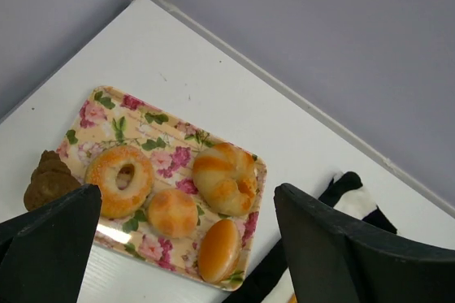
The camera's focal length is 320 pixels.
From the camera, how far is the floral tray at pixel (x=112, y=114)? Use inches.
Approx. 18.2 inches

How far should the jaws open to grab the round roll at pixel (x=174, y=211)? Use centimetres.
Approx. 6.5 centimetres

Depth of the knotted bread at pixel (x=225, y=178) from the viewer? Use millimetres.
Approx. 439 millimetres

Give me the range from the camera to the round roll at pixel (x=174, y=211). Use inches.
Approx. 15.8 inches

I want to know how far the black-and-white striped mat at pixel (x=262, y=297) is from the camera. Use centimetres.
Approx. 42.8 centimetres

